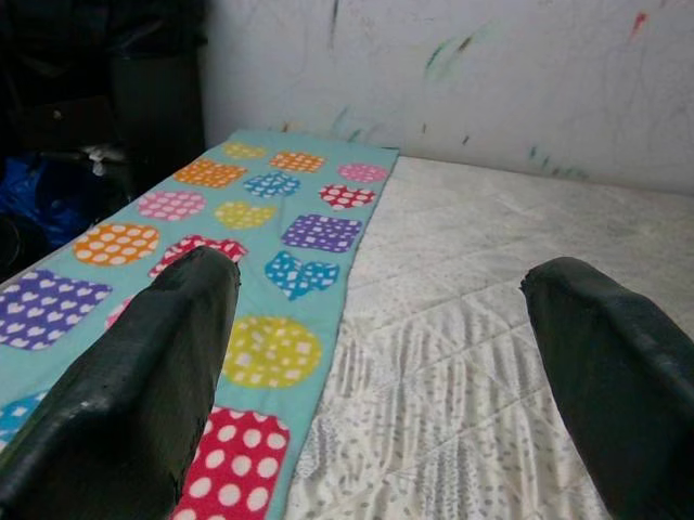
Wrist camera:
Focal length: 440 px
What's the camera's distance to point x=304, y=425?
Roughly 476 millimetres.
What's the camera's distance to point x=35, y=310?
Roughly 595 millimetres.
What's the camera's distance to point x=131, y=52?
Roughly 954 millimetres.
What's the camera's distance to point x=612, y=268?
Roughly 817 millimetres.
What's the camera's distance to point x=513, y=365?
Roughly 577 millimetres.
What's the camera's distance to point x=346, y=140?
Roughly 1334 millimetres.
